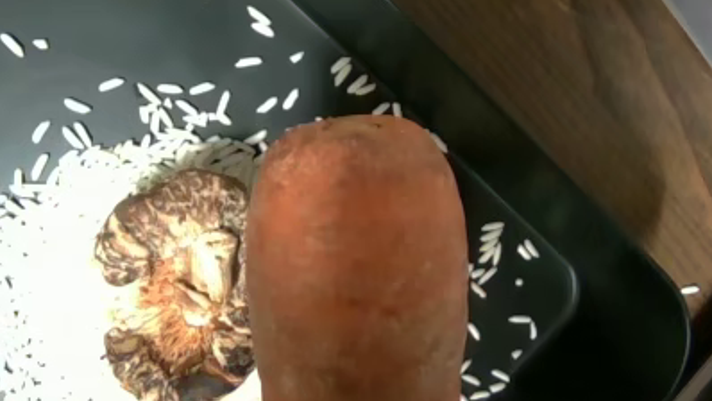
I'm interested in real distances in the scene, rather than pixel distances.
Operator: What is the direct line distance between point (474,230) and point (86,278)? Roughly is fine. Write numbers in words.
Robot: eleven centimetres
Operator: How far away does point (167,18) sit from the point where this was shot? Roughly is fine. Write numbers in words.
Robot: fifteen centimetres
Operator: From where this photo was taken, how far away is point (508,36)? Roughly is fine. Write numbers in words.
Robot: seventeen centimetres
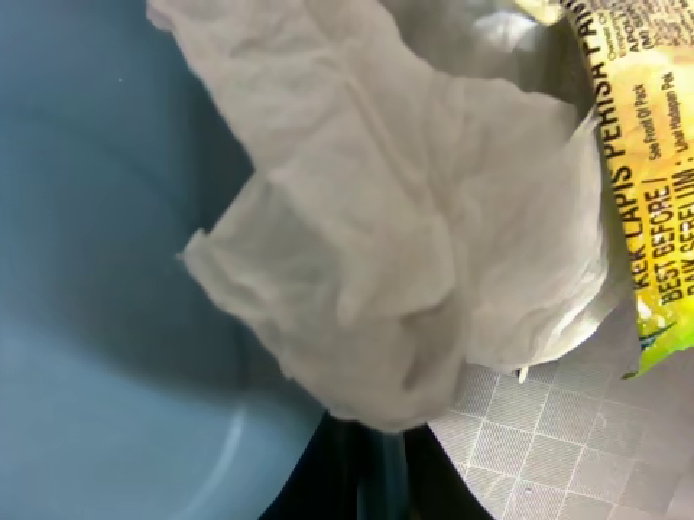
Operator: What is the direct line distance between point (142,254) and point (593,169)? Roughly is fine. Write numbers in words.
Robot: nine centimetres
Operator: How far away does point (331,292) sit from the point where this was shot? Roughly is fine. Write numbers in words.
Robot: eight centimetres
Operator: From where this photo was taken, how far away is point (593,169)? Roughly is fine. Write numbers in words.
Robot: seven centimetres
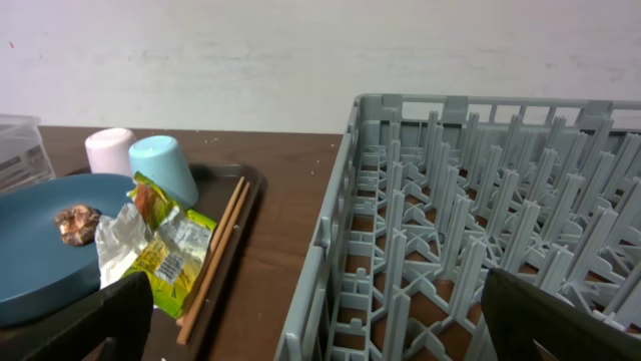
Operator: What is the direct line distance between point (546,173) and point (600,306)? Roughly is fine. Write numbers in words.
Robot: fourteen centimetres
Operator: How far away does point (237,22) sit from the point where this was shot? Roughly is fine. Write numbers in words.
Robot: fifty-four centimetres
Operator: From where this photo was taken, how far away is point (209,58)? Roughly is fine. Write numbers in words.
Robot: fifty-seven centimetres
